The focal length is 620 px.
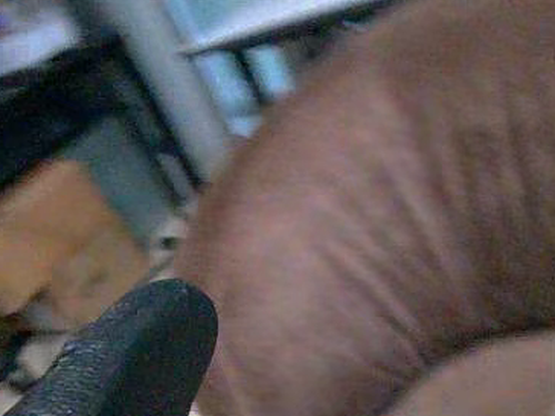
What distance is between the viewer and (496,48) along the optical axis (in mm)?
617

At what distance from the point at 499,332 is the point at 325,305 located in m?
0.22

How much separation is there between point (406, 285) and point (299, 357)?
14.0 cm

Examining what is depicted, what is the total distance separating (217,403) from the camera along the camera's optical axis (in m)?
0.62

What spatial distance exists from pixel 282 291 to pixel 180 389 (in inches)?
21.19

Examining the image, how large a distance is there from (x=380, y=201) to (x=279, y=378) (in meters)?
0.21

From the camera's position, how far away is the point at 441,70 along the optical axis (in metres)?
0.64

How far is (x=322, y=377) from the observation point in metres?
0.63

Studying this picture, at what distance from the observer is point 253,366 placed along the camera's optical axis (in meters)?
0.61

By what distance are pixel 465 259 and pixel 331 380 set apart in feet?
0.64

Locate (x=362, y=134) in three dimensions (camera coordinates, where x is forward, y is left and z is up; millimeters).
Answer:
(658, -90, 75)

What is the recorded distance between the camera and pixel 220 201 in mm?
659

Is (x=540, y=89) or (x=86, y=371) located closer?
(x=86, y=371)

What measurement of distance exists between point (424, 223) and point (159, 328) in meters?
0.60

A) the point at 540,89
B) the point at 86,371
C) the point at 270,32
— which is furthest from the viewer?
the point at 270,32

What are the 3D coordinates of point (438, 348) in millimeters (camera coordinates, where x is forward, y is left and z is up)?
(688, -184, -161)

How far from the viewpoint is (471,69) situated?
0.63 meters

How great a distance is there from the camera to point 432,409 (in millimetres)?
638

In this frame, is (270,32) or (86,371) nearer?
(86,371)

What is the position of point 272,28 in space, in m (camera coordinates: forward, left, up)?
(0.952, 0.005, 0.262)

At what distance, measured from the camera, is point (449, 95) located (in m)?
0.64

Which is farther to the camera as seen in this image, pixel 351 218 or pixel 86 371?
pixel 351 218

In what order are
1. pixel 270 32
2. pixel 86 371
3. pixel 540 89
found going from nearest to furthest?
pixel 86 371, pixel 540 89, pixel 270 32
